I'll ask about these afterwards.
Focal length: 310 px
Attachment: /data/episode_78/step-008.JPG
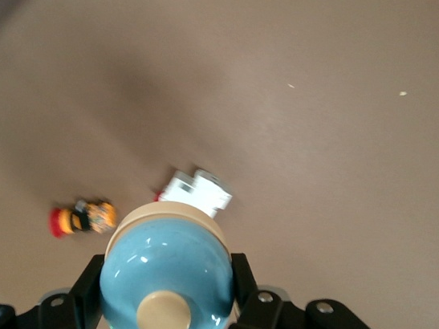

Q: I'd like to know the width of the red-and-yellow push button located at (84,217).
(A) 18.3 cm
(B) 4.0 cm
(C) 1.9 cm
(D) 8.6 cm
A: B
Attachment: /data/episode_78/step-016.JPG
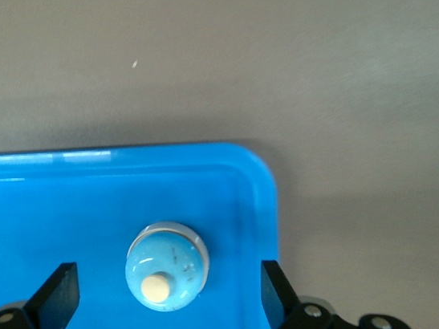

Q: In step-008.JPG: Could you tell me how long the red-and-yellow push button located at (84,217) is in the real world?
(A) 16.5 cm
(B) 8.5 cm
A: B
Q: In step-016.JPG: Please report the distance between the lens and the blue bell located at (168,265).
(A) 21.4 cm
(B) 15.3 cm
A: A
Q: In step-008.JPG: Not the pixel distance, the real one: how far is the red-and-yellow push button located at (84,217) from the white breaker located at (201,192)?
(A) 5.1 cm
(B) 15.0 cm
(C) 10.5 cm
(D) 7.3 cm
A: B
